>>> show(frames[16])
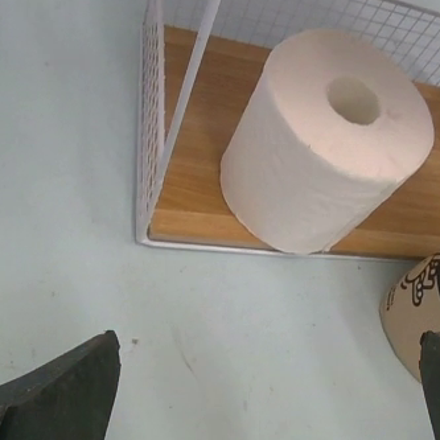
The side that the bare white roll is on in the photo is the right.
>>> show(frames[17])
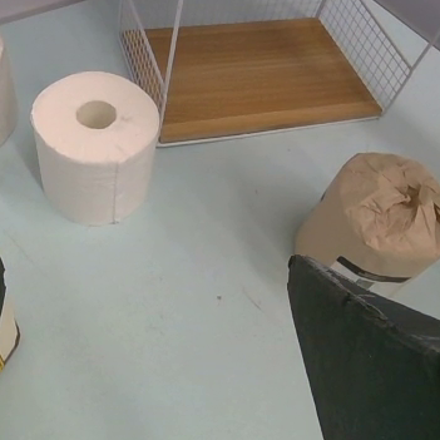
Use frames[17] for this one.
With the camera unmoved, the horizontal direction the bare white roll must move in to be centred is right.
